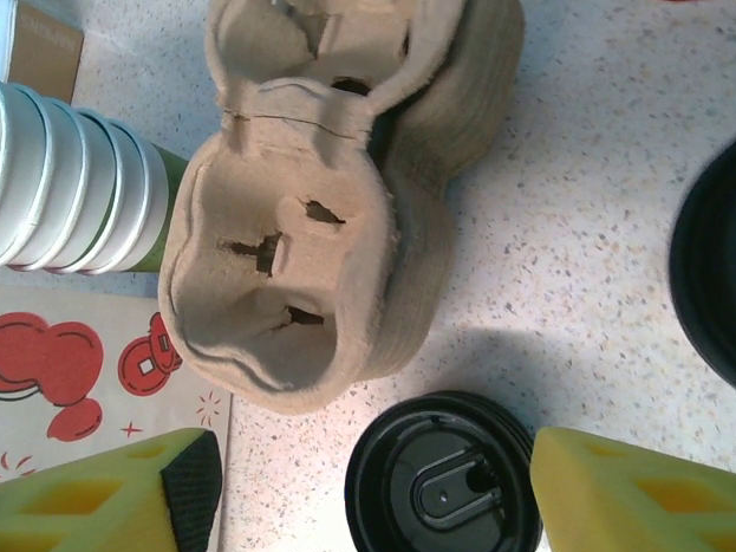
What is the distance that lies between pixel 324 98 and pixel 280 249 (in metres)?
0.08

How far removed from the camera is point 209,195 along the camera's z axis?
0.20 meters

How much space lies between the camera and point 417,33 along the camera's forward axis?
15.8 centimetres

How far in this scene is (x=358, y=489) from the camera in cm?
22.1

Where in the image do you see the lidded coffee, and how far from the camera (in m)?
(441,493), 0.218 m

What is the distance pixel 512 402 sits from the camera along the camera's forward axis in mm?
249

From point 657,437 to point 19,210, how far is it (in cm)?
30.1

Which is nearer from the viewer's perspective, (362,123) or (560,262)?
(362,123)

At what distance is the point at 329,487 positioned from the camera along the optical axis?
0.29 m

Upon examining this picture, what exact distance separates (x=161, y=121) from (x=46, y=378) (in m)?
0.26

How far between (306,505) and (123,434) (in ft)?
0.41

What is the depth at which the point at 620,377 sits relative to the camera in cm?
22.7

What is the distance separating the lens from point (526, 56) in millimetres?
262

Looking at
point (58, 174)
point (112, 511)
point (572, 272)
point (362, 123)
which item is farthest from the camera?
point (572, 272)

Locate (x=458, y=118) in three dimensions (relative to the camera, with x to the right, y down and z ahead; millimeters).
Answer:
(37, -65, 191)

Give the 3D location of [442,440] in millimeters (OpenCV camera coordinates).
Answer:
(36, 79, 222)

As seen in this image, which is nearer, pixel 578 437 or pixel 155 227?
pixel 578 437

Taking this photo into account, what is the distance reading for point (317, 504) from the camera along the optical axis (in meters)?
0.30
